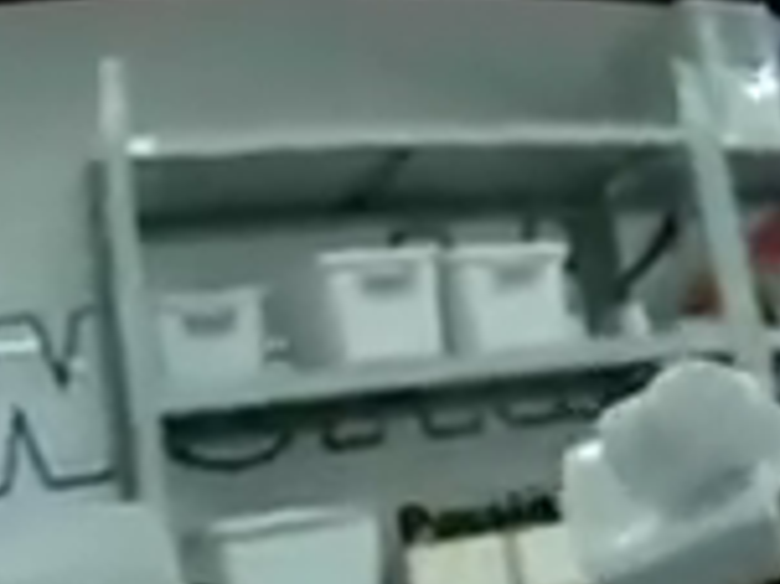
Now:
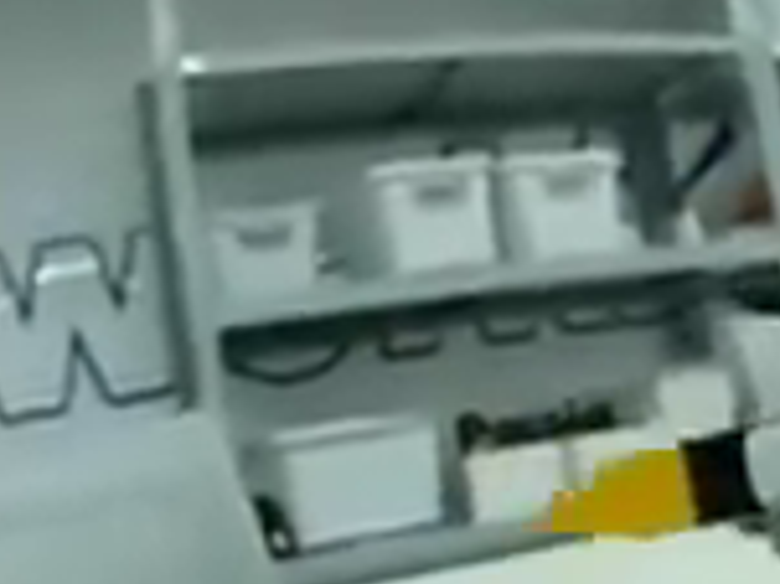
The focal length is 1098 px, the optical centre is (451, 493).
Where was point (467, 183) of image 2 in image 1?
[415, 273]
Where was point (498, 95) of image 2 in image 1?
[448, 184]
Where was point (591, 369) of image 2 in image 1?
[535, 462]
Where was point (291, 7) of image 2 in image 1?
[242, 90]
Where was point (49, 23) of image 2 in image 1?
[1, 98]
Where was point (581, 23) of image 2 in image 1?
[530, 112]
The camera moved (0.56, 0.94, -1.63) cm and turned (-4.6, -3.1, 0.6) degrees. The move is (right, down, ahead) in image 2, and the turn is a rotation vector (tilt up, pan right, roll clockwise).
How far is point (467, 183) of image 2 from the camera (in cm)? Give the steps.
Match in image 1: (415, 273)
Lens distortion: too large to triangulate
Estimated depth: about 262.1 cm
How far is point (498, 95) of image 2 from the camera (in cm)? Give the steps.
Match in image 1: (448, 184)
Lens distortion: too large to triangulate
Estimated depth: about 295.8 cm
